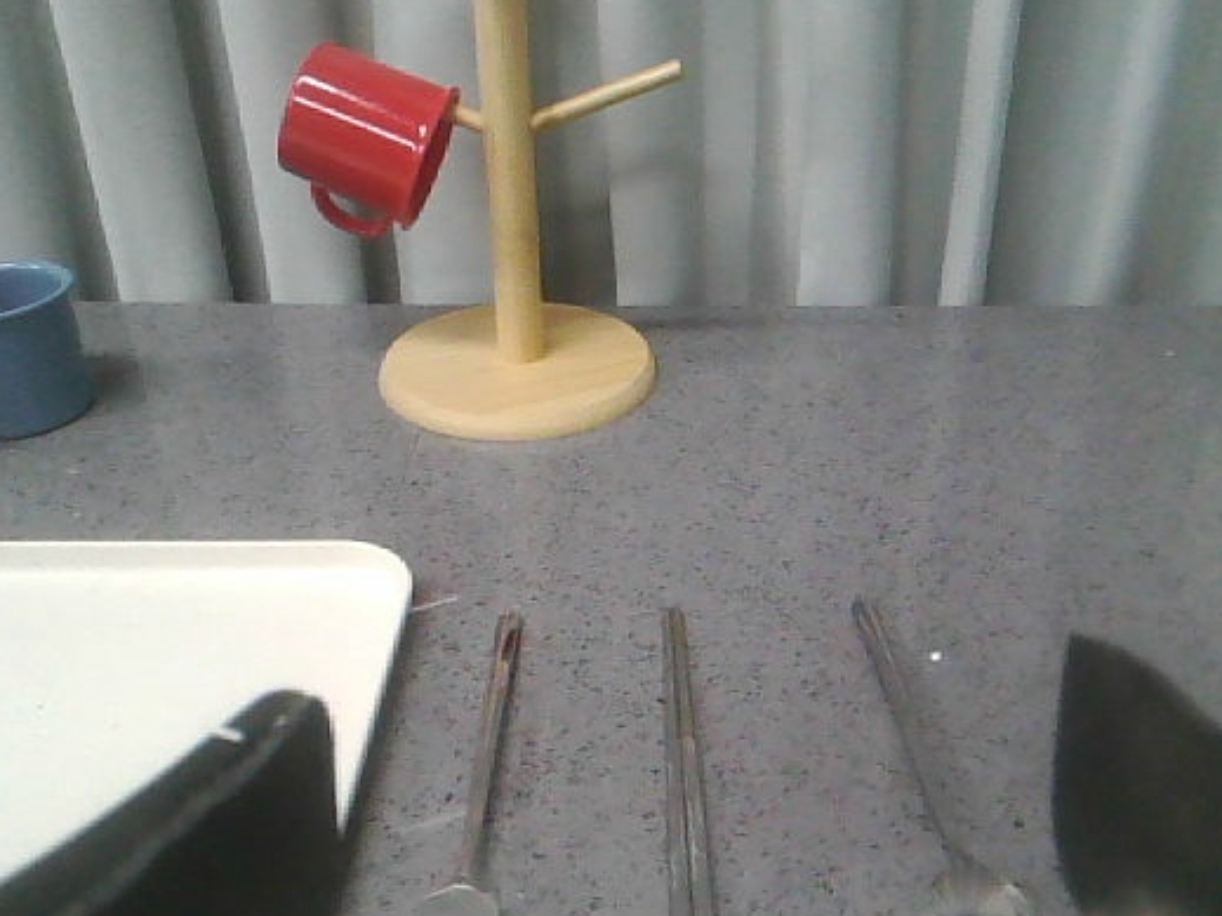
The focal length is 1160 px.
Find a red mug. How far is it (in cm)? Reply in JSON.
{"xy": [366, 128], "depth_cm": 54.6}
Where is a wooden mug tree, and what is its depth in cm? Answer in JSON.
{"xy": [528, 368], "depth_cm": 61.9}
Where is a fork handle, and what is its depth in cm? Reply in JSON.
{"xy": [507, 634], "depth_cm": 44.8}
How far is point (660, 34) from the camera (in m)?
0.652
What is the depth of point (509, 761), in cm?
39.4
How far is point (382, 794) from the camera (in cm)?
38.1
